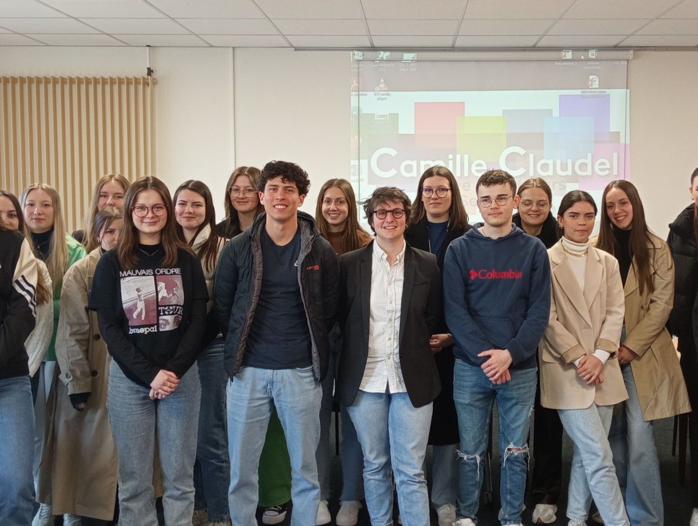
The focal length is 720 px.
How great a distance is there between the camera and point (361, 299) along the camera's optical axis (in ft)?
9.37

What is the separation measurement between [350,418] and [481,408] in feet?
1.94

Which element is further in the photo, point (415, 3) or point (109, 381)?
point (415, 3)

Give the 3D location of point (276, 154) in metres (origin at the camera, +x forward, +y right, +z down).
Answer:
(6.66, -0.65, -1.00)

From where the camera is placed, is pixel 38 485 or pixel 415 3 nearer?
pixel 38 485

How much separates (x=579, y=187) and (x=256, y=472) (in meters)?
4.62

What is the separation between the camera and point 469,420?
2.96m

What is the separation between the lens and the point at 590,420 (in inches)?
114

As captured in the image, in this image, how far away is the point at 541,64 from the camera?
6.29 metres

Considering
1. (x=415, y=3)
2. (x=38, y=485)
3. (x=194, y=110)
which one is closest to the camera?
(x=38, y=485)

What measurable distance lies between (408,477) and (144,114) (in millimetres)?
4757

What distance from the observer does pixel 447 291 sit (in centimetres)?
291

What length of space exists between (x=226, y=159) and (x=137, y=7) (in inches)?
71.9

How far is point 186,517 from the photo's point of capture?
298cm

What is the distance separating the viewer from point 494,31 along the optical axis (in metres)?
5.55

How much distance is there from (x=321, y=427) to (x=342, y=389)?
1.31 ft

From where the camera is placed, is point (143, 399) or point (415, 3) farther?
point (415, 3)

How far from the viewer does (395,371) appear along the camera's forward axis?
9.36 feet

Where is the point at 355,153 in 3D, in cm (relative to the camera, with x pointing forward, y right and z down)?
(656, 7, -100)

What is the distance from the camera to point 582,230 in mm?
2917

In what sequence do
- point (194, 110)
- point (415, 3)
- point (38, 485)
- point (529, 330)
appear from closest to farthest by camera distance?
point (529, 330) < point (38, 485) < point (415, 3) < point (194, 110)

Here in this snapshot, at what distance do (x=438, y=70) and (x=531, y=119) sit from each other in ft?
3.14

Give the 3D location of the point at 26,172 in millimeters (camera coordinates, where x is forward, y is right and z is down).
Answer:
(6643, -2833, -810)
